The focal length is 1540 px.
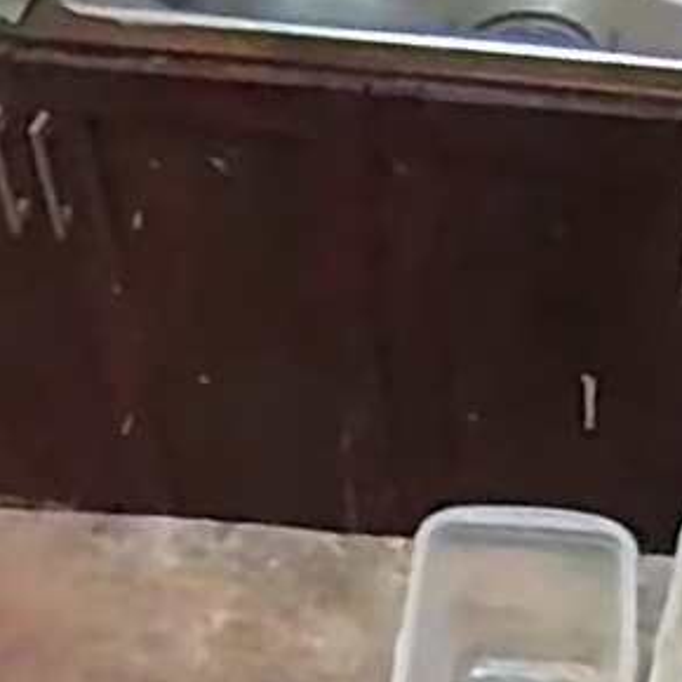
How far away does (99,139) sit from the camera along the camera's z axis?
4.971ft

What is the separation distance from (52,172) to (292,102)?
0.870ft

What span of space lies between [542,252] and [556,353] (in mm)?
123

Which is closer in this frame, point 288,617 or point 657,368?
point 288,617

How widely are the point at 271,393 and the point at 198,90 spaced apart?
0.356m

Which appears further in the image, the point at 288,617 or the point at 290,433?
the point at 290,433

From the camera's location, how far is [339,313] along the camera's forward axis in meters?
1.575

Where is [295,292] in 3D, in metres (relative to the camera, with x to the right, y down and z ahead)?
(-0.046, -0.049, 1.568)

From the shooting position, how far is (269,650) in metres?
0.819

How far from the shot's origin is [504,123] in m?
1.390

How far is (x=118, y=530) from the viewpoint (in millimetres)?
879

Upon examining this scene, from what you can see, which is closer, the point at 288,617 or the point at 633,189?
the point at 288,617

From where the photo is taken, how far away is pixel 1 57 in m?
1.486

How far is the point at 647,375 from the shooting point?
1.520 m

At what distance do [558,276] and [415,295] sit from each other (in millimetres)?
154

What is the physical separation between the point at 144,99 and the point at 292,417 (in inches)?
15.21

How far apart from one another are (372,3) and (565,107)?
497mm

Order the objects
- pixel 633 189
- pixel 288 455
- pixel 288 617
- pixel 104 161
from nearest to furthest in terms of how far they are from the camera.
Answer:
pixel 288 617
pixel 633 189
pixel 104 161
pixel 288 455

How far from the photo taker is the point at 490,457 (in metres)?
1.622

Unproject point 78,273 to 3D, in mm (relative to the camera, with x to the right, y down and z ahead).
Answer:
(-273, -71, 1642)

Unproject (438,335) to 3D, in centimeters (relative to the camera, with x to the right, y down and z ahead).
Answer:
(9.9, -0.6, 156.4)

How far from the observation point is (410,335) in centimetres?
157.2

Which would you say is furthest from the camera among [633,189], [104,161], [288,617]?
[104,161]
